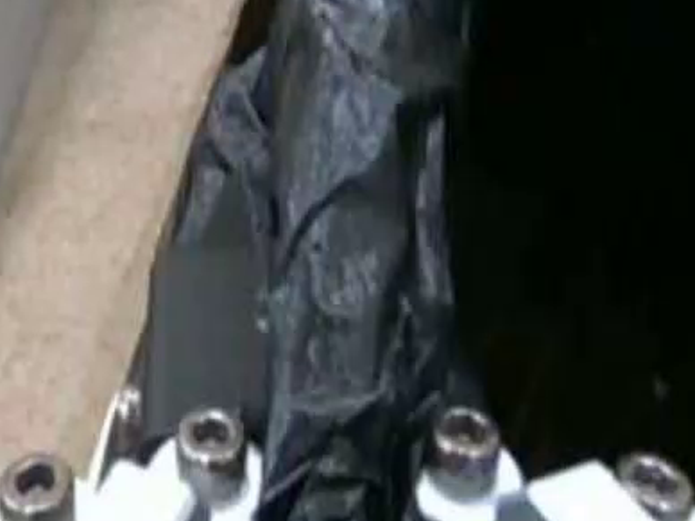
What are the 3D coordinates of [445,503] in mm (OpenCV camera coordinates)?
(10, 20, 98)

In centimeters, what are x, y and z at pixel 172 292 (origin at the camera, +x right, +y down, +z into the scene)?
(-2.2, 0.3, 11.0)

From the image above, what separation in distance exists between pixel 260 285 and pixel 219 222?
0.041 feet

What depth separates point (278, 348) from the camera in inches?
4.06

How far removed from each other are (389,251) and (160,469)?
0.112 ft

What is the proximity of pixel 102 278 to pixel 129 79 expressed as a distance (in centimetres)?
19.6

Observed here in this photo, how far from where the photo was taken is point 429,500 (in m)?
0.10

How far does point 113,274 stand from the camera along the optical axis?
61.6cm

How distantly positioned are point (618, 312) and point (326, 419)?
16.7 cm

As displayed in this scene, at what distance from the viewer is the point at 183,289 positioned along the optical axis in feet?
0.36

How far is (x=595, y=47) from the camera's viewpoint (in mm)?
215

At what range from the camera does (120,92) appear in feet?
2.46

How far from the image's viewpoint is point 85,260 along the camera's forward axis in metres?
0.63

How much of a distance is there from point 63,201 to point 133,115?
9.6 centimetres

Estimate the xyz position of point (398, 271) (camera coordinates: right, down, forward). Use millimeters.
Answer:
(6, 1, 108)

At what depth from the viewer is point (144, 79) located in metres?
0.76

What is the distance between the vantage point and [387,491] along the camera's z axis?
3.95 inches
